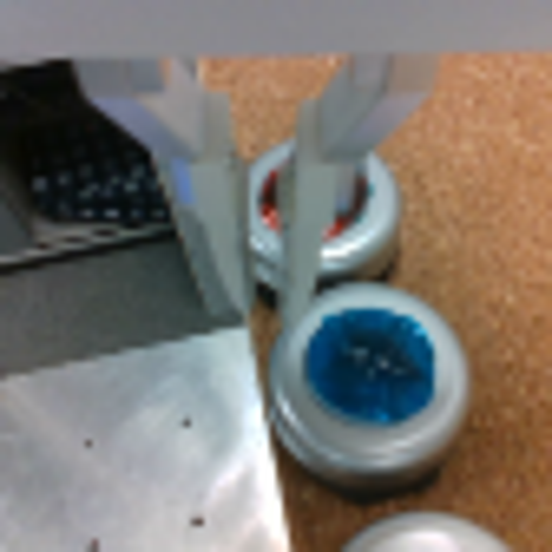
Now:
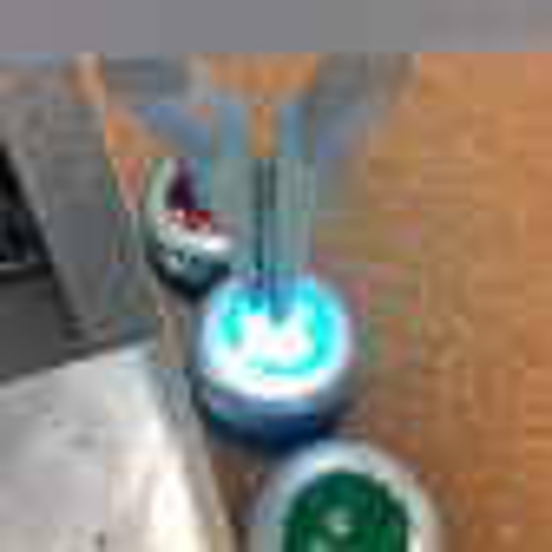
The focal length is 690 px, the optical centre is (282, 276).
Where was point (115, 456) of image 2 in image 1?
[214, 439]
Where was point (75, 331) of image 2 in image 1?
[195, 299]
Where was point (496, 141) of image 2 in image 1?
out of view
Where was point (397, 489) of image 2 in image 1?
out of view
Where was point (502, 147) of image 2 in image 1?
out of view
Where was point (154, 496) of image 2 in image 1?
[250, 484]
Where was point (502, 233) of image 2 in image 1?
out of view
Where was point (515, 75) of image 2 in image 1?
out of view
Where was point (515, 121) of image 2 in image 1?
out of view
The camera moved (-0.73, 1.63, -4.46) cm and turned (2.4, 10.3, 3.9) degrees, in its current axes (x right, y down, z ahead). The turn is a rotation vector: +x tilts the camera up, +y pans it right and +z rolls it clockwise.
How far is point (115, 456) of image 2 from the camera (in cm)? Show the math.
Match in image 1: (214, 439)
Lens distortion: small
With the camera's turn undone = (214, 439) rotated by (-2.4, -10.3, -3.9) degrees = (97, 485)
Shift in y = 485 − 456 = 29 px
Pixels from centre = 485 − 276 = 209 px
Depth = (focal length × move down − pixels from centre × move ahead) ÷ shift = (690 × 1.63 − 209 × (-4.46)) ÷ 29 = (1124.7 − (-932.14)) ÷ 29 = 2056.84 ÷ 29 = 70.9 cm
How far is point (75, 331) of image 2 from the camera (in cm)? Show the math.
Match in image 1: (195, 299)
Lens distortion: small
With the camera's turn undone = (195, 299) rotated by (-2.4, -10.3, -3.9) degrees = (67, 340)
Shift in y = 340 − 331 = 9 px, too small to triangulate
Estimated depth ≈ 167.1 cm
